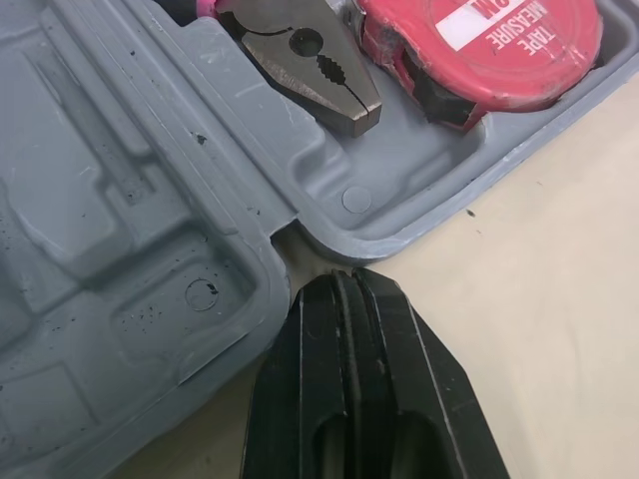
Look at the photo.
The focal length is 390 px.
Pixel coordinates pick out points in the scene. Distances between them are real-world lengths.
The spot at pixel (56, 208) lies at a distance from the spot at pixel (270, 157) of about 2.0 inches.
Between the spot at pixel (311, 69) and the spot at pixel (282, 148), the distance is 1.1 inches.
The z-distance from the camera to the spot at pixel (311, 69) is 4.2 inches.
